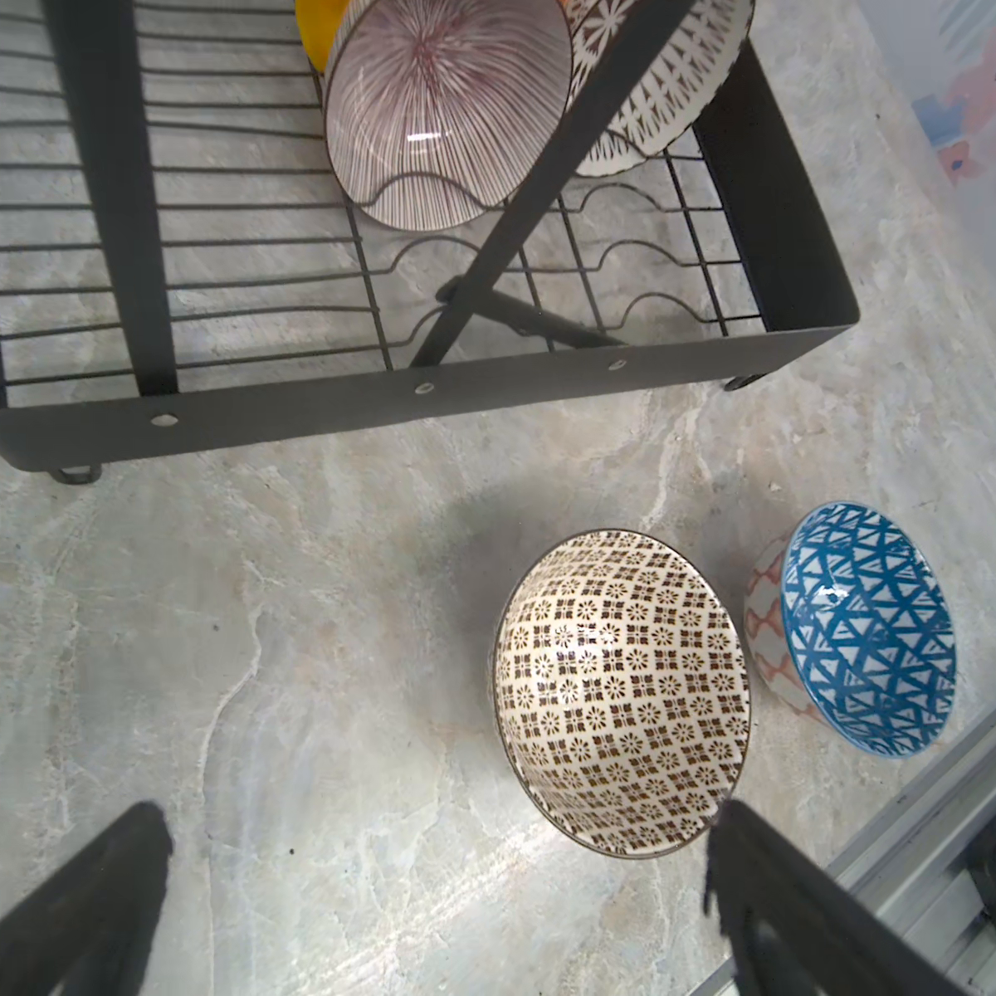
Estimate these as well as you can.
Operator: Does dragging the dish rack @ <233, 347> leftward take it away from the middle of the image?
A) yes
B) no
Robot: A) yes
Operator: If the image were mirrored left to right before planning, on which side, left or right, would the dish rack @ <233, 347> appear?
A) right
B) left
Robot: A) right
